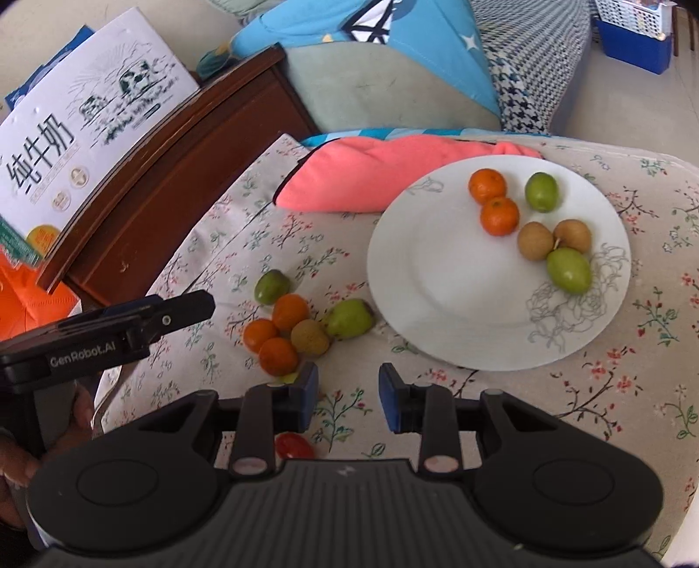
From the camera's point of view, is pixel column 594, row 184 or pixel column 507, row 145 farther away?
pixel column 507, row 145
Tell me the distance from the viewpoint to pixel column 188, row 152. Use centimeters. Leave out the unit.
38.6
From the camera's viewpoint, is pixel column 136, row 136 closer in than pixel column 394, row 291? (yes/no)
No.
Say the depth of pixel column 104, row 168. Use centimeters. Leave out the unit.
34.3
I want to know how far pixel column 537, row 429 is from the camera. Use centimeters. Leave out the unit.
6.6
